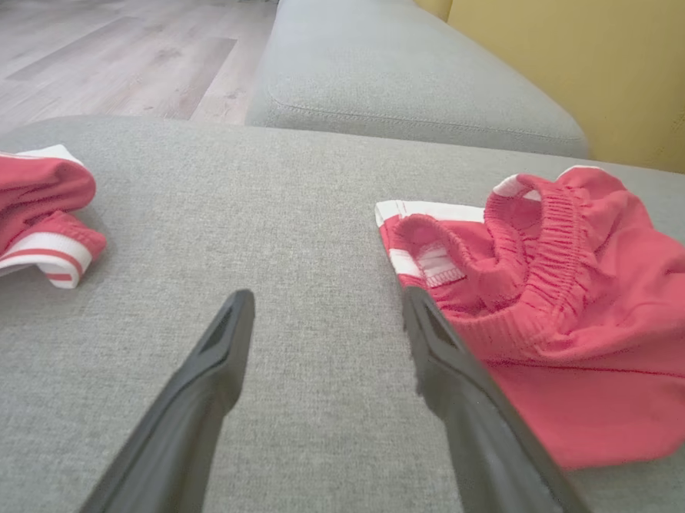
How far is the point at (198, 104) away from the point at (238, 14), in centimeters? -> 170.0 cm
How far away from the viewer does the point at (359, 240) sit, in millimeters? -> 239 mm
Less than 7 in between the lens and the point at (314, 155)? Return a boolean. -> false
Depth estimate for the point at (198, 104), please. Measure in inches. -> 52.2 in
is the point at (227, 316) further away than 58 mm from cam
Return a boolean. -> true
